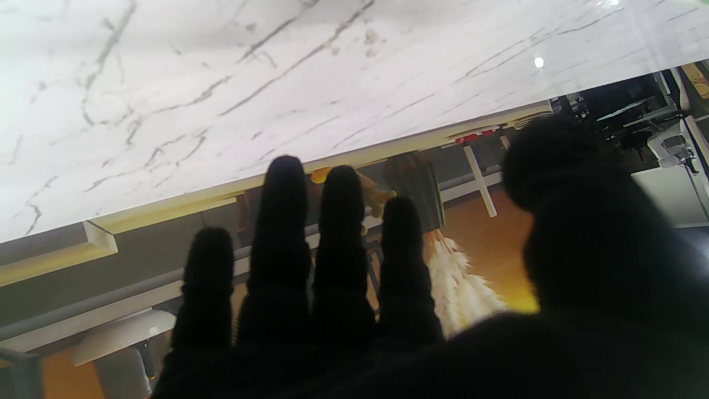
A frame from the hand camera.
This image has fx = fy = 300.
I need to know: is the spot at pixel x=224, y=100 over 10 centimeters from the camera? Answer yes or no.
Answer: yes
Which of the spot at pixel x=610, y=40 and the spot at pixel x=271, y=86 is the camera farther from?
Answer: the spot at pixel x=610, y=40
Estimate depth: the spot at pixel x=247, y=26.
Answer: roughly 13.1 centimeters
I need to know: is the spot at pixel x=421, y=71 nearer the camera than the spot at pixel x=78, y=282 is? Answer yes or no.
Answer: yes
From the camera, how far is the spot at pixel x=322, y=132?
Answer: roughly 28.5 centimeters
